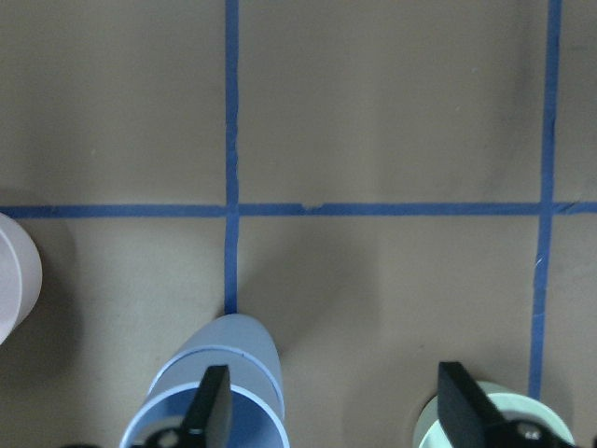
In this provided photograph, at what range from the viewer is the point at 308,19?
350mm

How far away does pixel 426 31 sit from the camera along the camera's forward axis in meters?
0.352

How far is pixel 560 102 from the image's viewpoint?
1.173 feet

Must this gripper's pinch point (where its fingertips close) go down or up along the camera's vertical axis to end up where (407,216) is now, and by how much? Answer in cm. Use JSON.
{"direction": "up", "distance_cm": 6.4}

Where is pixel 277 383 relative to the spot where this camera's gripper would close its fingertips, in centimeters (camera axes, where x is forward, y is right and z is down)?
(10.6, -2.6, 4.0)

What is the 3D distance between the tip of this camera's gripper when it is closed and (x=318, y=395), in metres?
0.229

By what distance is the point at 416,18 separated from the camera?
35.1 centimetres

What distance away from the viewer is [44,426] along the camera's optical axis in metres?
0.374

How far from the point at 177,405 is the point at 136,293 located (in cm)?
13.9

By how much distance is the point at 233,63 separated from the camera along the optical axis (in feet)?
1.159

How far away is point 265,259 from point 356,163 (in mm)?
110

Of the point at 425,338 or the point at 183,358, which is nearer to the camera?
the point at 183,358

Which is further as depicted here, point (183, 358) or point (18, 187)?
point (18, 187)

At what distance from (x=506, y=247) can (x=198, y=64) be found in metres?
0.297

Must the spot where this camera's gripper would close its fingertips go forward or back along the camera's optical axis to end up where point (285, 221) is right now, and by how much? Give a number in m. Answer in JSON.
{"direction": "forward", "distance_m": 0.201}

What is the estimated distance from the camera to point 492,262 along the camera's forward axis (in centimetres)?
36.5

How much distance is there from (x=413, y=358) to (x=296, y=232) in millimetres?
147

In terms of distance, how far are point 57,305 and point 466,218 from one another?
0.352 metres

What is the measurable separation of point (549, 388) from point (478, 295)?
105mm

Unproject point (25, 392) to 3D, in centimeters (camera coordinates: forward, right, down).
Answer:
(37.1, -23.7, 14.5)

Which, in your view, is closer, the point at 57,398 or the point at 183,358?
the point at 183,358

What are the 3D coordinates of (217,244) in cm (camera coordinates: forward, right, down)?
(36.3, -6.9, 1.7)

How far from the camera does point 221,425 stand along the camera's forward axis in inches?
5.57

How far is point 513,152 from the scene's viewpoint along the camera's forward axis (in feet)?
1.180

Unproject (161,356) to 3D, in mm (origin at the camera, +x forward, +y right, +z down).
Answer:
(369, -118, 112)
